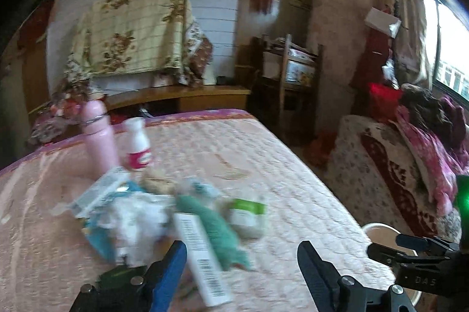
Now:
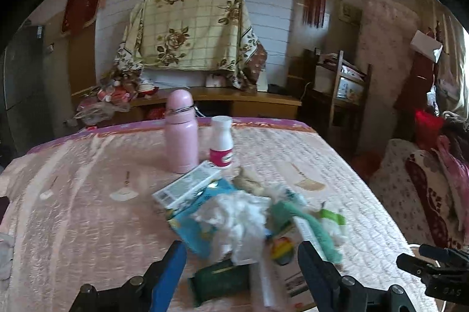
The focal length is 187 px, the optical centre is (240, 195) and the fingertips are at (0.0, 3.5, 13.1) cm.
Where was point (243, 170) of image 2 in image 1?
[150, 170]
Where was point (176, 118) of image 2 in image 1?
[90, 128]
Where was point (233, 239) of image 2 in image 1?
[127, 242]
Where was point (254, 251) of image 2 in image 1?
[148, 252]
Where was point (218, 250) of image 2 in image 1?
[115, 253]
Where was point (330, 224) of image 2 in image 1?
[243, 215]
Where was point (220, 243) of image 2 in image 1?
[116, 246]
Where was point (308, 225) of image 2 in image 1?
[198, 221]
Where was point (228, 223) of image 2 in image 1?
[122, 225]
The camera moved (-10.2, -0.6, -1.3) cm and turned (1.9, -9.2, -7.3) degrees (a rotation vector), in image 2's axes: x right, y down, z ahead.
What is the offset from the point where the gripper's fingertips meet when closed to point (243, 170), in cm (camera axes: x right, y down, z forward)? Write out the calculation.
In image 1: (150, 170)
Lens distortion: too large to triangulate
Estimated depth ≈ 30.9 cm
Right of the camera = (x - centre x) × depth / focal length = (243 - 240) × 30.9 / 187 = 0.5 cm
Down from the camera = (y - centre y) × depth / focal length = (170 - 195) × 30.9 / 187 = -4.1 cm
From the fingertips = (right, down, depth) - fingertips = (0.5, -4.1, 30.9) - (0.0, 3.5, 13.1) = (0.5, -7.6, 17.8) cm
Between the fingers? no
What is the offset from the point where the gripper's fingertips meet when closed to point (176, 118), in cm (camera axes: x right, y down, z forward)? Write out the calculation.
In image 1: (90, 128)
Lens distortion: too large to triangulate
Estimated depth ≈ 29.8 cm
Right of the camera ≈ -11.4 cm
Down from the camera ≈ -13.7 cm
From the fingertips = (right, down, depth) - fingertips = (-11.4, -13.7, 29.8) - (0.0, 3.5, 13.1) = (-11.4, -17.2, 16.7) cm
Between the fingers? no
